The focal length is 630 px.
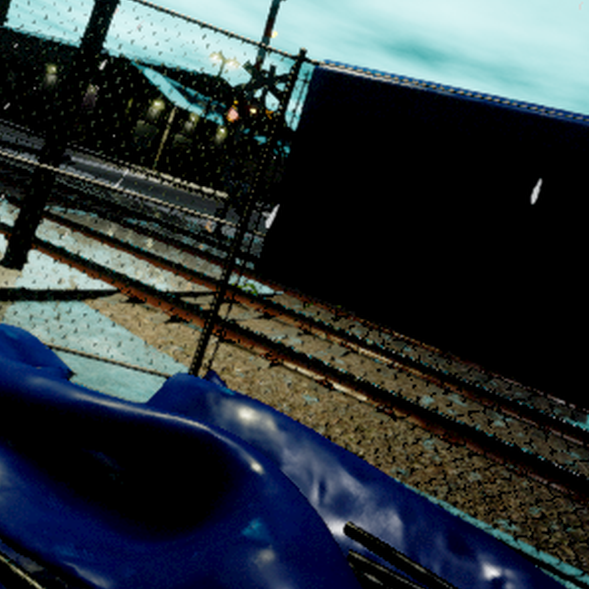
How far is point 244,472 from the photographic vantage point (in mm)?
3577

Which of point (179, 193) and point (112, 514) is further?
point (179, 193)

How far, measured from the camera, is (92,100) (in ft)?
180

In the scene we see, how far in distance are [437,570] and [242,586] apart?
5.70ft

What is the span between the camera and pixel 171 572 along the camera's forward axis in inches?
116

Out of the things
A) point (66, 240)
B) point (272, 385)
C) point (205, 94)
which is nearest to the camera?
point (272, 385)

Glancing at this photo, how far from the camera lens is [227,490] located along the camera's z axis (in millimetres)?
3584

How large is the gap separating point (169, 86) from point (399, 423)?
2000 inches

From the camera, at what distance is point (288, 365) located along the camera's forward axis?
7.33 meters

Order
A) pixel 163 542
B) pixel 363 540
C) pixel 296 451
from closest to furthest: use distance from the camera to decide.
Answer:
pixel 163 542 < pixel 363 540 < pixel 296 451

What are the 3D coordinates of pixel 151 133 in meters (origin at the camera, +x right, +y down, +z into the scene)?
(-12.64, -14.54, 56.12)

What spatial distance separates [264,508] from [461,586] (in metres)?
1.52

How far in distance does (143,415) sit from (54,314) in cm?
385

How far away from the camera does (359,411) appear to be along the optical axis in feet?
21.7

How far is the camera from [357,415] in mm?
6540

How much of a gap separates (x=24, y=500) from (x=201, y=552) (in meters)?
1.02

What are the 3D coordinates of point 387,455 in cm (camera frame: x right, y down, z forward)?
(84, 134, 592)

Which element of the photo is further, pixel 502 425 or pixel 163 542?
pixel 502 425

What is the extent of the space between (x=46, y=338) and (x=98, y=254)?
13.4ft

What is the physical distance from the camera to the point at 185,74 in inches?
2214

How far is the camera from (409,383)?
27.7 feet

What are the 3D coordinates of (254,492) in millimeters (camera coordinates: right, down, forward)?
(-177, 932, 3431)

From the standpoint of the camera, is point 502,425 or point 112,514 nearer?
point 112,514
